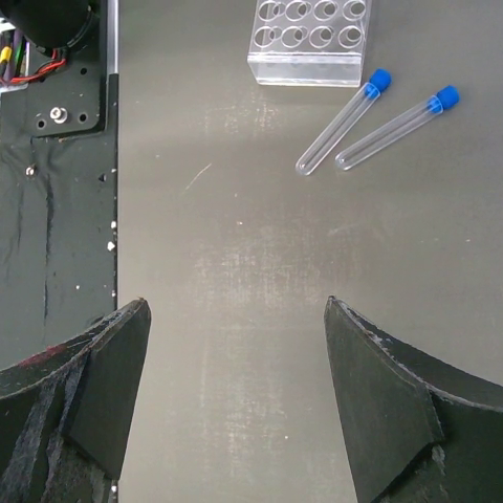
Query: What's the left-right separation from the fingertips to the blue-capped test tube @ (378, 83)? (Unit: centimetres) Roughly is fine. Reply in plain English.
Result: The arm's lateral step to align the jaws with the blue-capped test tube @ (378, 83) is 9 cm to the right.
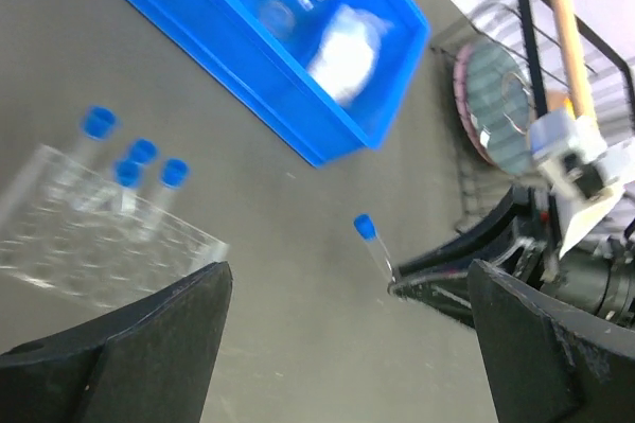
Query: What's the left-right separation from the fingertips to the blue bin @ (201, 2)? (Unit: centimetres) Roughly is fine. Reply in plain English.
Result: The arm's lateral step to align the jaws with the blue bin @ (201, 2) is 11 cm to the left.
